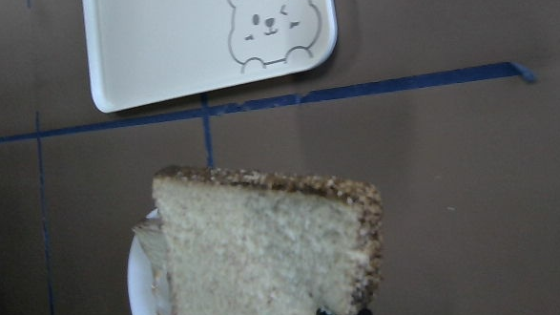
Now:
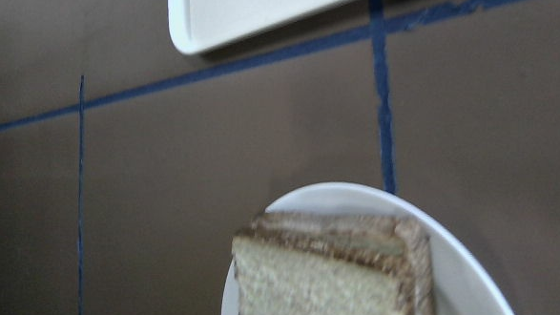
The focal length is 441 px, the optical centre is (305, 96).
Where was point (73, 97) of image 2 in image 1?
[32, 127]
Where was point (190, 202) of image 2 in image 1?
[113, 207]
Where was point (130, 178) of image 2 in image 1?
[75, 189]
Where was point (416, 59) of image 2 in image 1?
[222, 133]
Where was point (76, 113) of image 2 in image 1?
[35, 139]
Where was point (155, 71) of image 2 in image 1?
[87, 117]
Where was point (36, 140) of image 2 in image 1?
[6, 156]
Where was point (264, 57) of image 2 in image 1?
[150, 119]
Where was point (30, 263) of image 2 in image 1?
[9, 248]
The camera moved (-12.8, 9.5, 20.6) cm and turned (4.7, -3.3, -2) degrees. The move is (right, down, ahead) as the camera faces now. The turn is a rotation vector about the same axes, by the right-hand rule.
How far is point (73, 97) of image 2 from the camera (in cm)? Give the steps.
Same point in image 1: (32, 127)
Lens distortion: small
Corrected for the turn = (32, 127) rotated by (-4.7, 3.3, 2) degrees = (62, 153)
Shift in y = 153 - 97 = 56 px
Pixels from centre = 153 - 96 = 57 px
Depth = (focal length * move down - pixels from centre * move ahead) / shift = (441 * 9.5 - 57 * 20.6) / 56 = (4189.5 - 1174.2) / 56 = 3015.3 / 56 = 53.8 cm
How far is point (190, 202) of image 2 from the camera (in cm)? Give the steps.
Same point in image 1: (113, 207)
Lens distortion: small
Corrected for the turn = (113, 207) rotated by (-4.7, 3.3, 2) degrees = (134, 237)
Shift in x = 134 - 190 = -56 px
Pixels from centre = 134 - 305 = -171 px
Depth = (focal length * move right - pixels from centre * move ahead) / shift = (441 * (-12.8) - (-171) * 20.6) / (-56) = (-5644.8 - (-3522.6)) / (-56) = -2122.2 / (-56) = 37.9 cm
